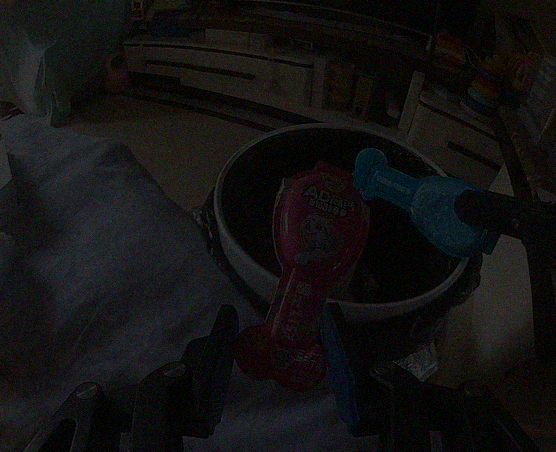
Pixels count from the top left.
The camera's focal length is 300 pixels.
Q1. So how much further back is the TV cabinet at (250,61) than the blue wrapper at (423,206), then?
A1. Just about 905 mm.

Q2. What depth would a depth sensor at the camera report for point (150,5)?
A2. That's 1153 mm.

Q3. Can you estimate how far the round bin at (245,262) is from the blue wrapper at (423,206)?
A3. Around 108 mm.

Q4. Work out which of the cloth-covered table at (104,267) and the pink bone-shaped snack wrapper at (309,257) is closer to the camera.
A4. The nearer one is the pink bone-shaped snack wrapper.

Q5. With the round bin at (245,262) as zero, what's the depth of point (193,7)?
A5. About 941 mm further away.

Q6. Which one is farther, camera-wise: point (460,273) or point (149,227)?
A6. It would be point (149,227).

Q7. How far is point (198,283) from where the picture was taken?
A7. Around 182 mm.

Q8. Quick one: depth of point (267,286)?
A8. Point (267,286) sits about 175 mm away.

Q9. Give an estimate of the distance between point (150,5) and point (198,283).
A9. They're about 1626 mm apart.

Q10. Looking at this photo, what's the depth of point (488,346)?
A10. Point (488,346) sits about 456 mm away.

